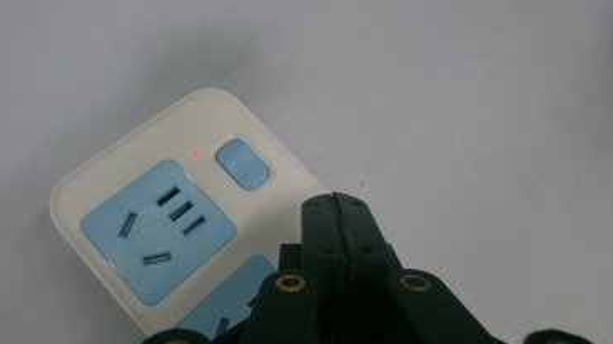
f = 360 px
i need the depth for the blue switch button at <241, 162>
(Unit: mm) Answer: 121 mm
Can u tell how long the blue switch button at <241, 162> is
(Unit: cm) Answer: 1.8 cm
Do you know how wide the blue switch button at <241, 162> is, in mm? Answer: 11 mm
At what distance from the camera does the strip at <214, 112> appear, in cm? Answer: 12.6 cm
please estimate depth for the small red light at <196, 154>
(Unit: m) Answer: 0.119 m
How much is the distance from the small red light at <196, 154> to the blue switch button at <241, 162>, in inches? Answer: 0.6 in
